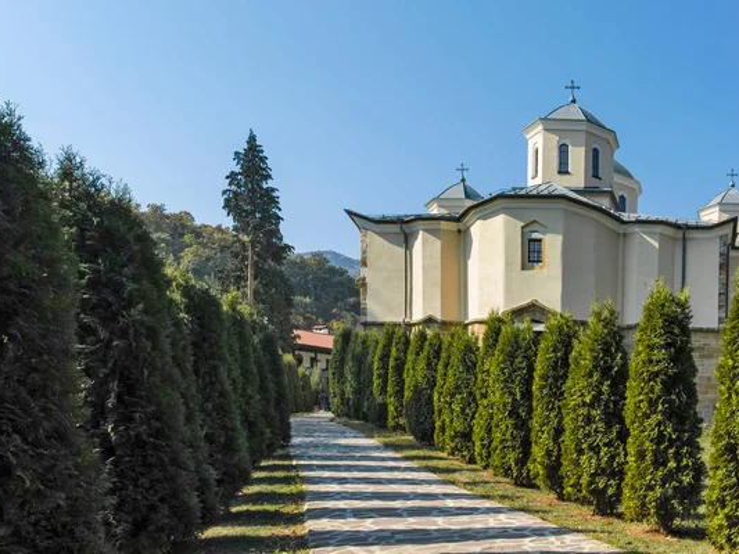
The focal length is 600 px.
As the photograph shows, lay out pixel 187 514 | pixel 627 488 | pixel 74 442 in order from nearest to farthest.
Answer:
pixel 74 442 < pixel 187 514 < pixel 627 488

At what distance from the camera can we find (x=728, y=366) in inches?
242

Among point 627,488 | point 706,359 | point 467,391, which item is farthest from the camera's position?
point 706,359

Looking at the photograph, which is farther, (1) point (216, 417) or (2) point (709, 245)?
(2) point (709, 245)

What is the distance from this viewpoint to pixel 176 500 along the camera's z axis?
5017 millimetres

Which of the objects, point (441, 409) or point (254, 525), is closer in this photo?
point (254, 525)

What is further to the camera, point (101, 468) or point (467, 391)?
point (467, 391)

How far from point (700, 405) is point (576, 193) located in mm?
10036

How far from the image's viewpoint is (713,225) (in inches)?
914

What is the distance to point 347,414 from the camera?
85.8 ft

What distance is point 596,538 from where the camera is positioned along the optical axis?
641 centimetres

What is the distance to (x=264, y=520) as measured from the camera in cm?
757

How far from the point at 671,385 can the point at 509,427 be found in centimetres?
361

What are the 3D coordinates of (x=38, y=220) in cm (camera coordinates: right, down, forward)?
(-196, -33, 355)

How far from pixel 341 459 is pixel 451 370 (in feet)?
10.8

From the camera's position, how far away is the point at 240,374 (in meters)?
10.2

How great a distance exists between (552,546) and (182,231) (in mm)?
72141

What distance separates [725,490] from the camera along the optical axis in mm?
5877

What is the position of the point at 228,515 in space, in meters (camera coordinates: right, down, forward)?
(-1.87, 3.16, 7.90)

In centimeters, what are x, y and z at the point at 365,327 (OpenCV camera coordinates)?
(-19, 228, 2683)

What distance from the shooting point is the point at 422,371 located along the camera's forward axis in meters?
16.3

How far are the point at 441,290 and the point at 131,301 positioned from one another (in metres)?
21.2

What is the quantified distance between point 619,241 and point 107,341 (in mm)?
22132
